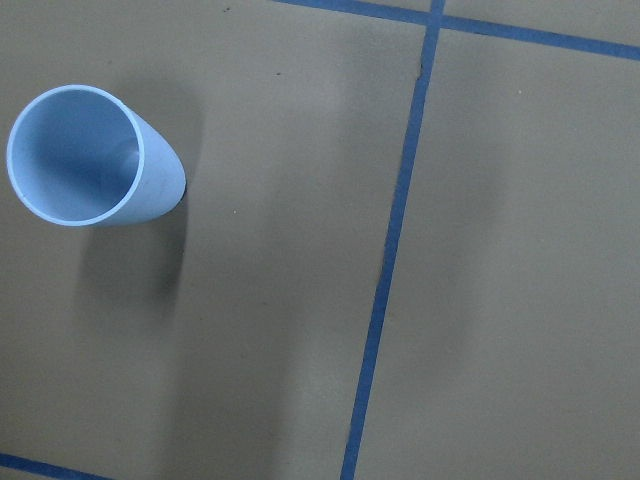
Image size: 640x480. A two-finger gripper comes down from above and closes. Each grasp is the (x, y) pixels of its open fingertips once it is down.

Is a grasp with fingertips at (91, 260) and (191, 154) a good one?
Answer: No

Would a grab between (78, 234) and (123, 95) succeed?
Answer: Yes

